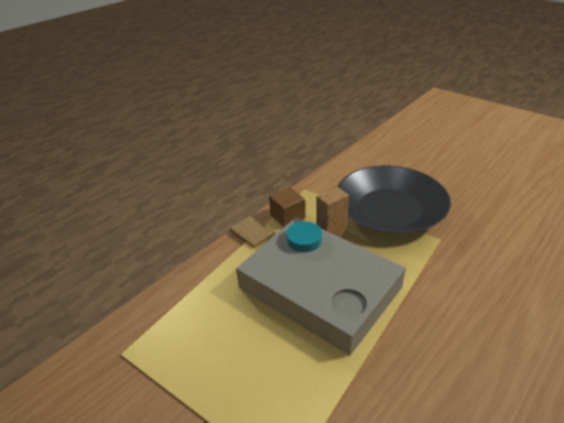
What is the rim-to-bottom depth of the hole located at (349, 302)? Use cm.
Roughly 0.5 cm.
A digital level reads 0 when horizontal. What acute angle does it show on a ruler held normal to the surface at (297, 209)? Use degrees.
Roughly 1°.
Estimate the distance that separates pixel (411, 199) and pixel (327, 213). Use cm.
Roughly 16.0 cm.
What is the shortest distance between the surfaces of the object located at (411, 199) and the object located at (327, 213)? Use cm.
Roughly 0.7 cm.
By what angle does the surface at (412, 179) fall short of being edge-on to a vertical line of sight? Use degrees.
Roughly 56°.
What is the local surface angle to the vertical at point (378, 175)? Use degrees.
Roughly 56°.
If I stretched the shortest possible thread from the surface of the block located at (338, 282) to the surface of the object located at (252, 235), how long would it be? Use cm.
Roughly 2.4 cm.
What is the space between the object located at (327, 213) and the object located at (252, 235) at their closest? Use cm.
Roughly 5.4 cm.
